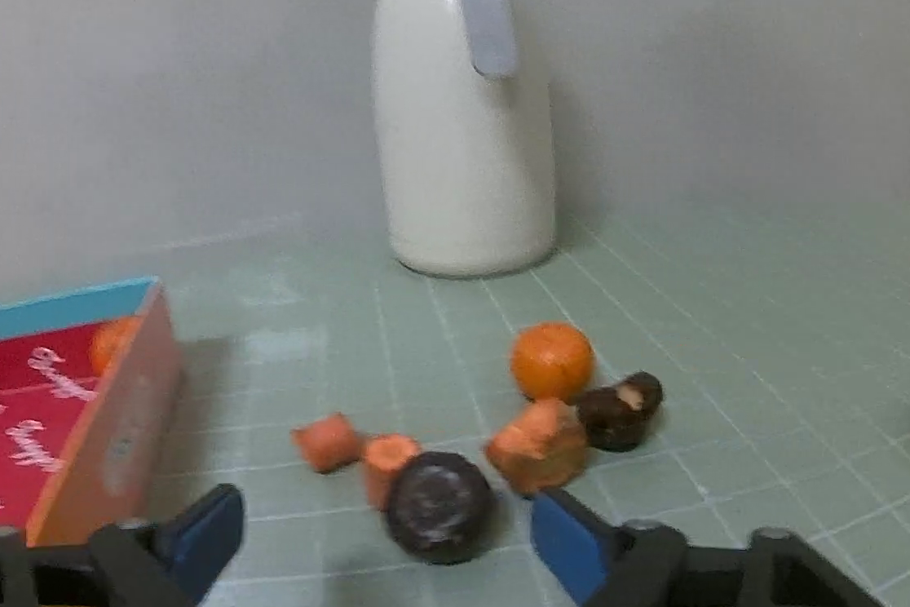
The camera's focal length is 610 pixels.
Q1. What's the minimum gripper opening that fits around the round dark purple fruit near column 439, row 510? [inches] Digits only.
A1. 1.4

